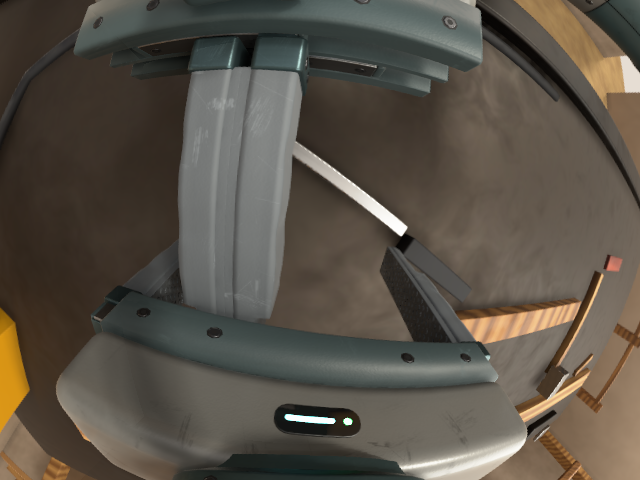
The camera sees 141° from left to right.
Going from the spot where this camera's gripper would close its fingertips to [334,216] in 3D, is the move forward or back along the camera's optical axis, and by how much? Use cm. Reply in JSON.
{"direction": "forward", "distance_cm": 4.2}

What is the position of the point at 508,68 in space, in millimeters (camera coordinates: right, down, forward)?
(257, -233, 233)

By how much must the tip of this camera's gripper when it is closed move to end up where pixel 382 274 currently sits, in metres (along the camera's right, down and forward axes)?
(0.062, 0.024, 0.001)

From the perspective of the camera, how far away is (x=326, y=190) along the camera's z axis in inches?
9.50

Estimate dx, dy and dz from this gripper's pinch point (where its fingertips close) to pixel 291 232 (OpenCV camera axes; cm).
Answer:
(-1.7, -1.2, 3.9)

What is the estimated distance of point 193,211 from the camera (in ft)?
0.227

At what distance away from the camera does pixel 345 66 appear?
75mm

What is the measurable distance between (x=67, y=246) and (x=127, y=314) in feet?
0.903

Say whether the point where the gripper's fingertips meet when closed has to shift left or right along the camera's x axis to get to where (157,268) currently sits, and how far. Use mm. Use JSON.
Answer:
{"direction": "left", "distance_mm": 66}

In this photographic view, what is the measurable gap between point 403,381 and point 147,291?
10.0 cm

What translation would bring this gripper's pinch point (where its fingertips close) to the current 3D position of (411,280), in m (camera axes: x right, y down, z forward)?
(0.068, 0.021, -0.052)

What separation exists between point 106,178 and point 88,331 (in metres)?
0.207

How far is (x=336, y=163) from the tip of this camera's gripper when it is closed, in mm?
85

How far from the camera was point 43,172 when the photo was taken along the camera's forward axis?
17.1 cm

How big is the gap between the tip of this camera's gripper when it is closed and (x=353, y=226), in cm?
6.7

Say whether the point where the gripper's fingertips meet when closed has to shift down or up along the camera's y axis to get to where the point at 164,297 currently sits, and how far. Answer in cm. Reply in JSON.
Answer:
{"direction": "down", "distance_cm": 2.1}

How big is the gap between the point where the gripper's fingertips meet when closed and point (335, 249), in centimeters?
5.8

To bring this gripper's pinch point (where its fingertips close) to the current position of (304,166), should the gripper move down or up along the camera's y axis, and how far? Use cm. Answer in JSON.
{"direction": "up", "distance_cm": 7.2}

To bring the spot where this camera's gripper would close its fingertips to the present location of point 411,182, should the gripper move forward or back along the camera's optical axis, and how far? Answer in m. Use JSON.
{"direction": "forward", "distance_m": 0.046}

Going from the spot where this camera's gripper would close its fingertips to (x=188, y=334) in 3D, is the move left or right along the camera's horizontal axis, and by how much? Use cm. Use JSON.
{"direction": "left", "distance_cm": 2.6}
